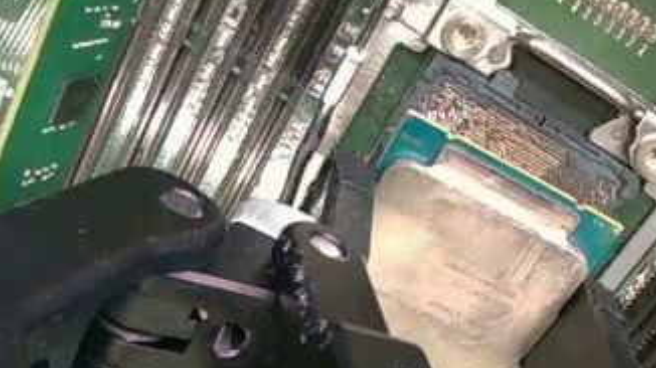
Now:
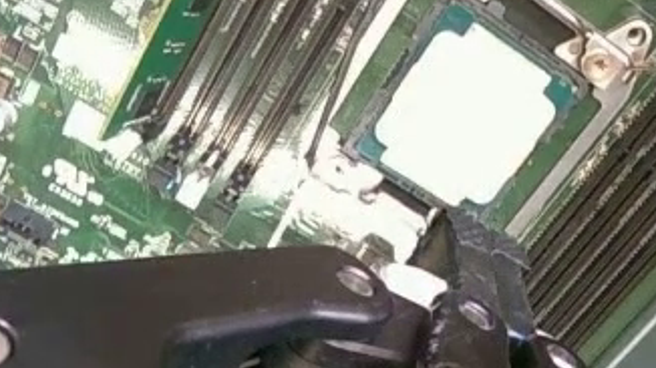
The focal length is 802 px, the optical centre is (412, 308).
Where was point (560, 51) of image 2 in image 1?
[598, 136]
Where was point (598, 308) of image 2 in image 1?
out of view
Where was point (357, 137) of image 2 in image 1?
hidden
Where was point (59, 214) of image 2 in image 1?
out of view
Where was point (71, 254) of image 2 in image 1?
out of view
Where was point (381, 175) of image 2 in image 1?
hidden
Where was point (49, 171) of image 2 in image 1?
out of view
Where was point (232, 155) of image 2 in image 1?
hidden
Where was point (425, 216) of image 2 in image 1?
hidden
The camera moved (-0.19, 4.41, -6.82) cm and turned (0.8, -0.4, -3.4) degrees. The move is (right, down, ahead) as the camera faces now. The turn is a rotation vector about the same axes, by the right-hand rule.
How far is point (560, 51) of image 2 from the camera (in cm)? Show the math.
Match in image 1: (598, 136)
Lens distortion: small
Without the rotation = (598, 136) rotated by (-0.8, 0.4, 3.4) degrees = (613, 159)
Disparity in y = 159 - 51 = 108 px
Pixels from centre = 159 - 308 = -149 px
Depth = (focal length × move down - pixels from centre × move ahead) / disparity = (802 × 4.41 - (-149) × (-6.82)) / 108 = (3536.82 - 1016.18) / 108 = 2520.64 / 108 = 23.3 cm
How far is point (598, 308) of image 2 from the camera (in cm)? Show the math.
Match in image 1: out of view, so can't triangulate
Depth by eye ≈ 27.3 cm
